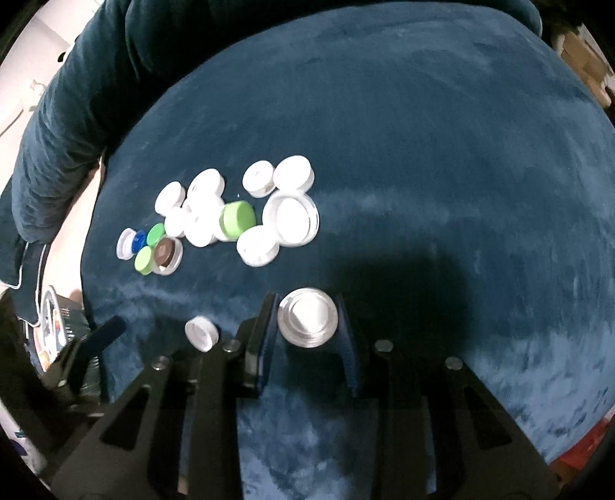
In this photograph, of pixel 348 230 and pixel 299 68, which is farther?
pixel 299 68

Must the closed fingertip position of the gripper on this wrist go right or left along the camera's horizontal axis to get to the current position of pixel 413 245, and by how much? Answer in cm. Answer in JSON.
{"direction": "right", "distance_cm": 7.0}

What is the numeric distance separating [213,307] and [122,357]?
0.20 meters

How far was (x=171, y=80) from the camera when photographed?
1.197 feet

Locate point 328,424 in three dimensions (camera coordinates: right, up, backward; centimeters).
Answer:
(1.6, -11.6, -13.2)

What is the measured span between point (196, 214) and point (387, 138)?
17.4 centimetres

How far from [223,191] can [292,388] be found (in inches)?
7.20

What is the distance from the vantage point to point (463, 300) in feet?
0.40

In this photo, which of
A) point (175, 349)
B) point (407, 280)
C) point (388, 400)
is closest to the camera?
point (388, 400)

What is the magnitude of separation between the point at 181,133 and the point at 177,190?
0.484 feet

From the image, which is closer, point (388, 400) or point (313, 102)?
point (388, 400)

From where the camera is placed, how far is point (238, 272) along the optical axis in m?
0.18

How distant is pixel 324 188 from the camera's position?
0.18m

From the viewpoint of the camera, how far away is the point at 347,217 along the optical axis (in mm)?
164

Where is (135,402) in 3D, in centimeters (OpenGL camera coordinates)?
(-5.5, -4.7, -5.0)

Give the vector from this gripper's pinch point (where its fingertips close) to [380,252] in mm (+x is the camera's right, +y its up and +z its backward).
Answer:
(49, 39, -20)

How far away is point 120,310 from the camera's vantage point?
0.24m

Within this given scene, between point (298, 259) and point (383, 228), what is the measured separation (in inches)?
2.48

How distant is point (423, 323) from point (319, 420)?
96mm

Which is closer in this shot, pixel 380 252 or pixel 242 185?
pixel 380 252

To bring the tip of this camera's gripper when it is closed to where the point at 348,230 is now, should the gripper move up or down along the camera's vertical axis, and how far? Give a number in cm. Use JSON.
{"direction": "up", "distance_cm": 5.4}

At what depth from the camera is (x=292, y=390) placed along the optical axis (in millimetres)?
146

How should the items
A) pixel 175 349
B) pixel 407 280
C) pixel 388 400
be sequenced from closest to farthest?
pixel 388 400 → pixel 407 280 → pixel 175 349

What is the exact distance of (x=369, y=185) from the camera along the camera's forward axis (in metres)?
0.16

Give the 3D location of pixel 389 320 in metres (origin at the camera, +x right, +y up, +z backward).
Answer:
(0.053, -0.040, -0.138)

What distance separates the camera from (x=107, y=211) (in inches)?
12.18

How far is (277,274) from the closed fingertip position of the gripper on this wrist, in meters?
0.05
